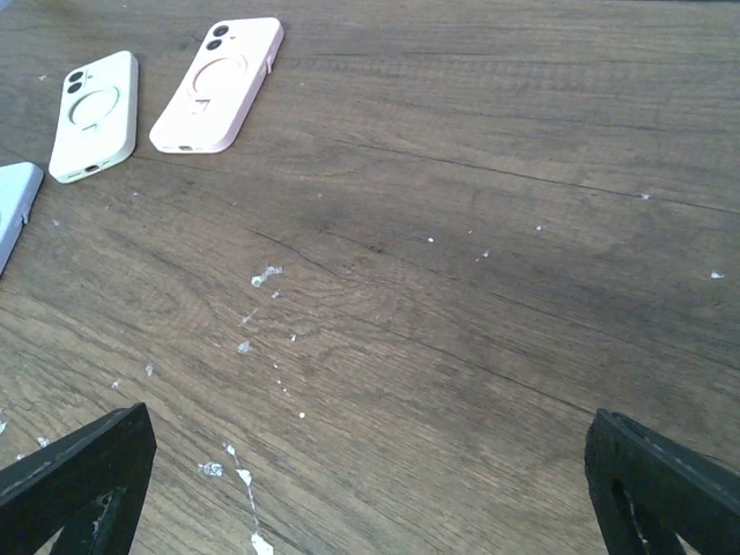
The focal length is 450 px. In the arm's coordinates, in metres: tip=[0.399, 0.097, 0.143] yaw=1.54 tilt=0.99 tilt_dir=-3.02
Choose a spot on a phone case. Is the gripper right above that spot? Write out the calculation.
Phone case: pixel (21, 178)
Spot straight below the gripper: (439, 495)
Error right in the picture ≈ -0.339 m
Error up in the picture ≈ 0.248 m
Picture right, in the arm's axes = (cos(yaw), sin(yaw)) = (cos(1.54), sin(1.54)) = (0.031, 1.000)
Picture up, in the arm's axes = (-sin(yaw), cos(yaw)) = (-1.000, 0.031)
Move = error right * picture right + error up * picture up = -0.339 * (0.031, 1.000) + 0.248 * (-1.000, 0.031) = (-0.259, -0.331) m
Goal = tip + move = (0.399, 0.097) + (-0.259, -0.331) = (0.140, -0.234) m
Length of the move = sqrt((-0.259)^2 + (-0.331)^2) = 0.420 m
Lined up (within 0.02 m)? 0.420 >= 0.02, so no
